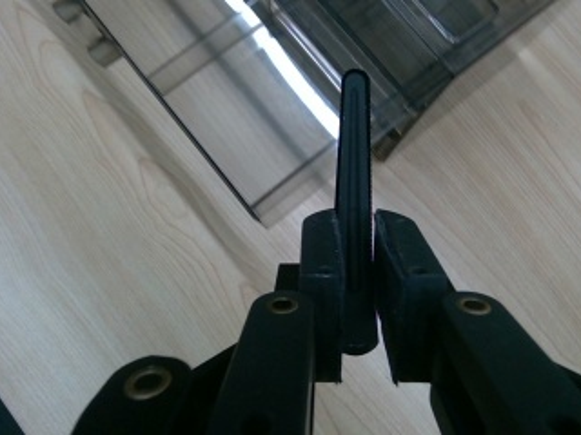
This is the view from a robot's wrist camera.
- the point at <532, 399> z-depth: 47 mm
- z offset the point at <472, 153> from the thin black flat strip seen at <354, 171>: 157 mm
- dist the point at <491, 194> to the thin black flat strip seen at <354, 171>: 191 mm
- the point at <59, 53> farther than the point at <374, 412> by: 35 mm
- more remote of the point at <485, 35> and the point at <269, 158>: The point at <269, 158>
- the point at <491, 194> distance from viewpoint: 247 mm
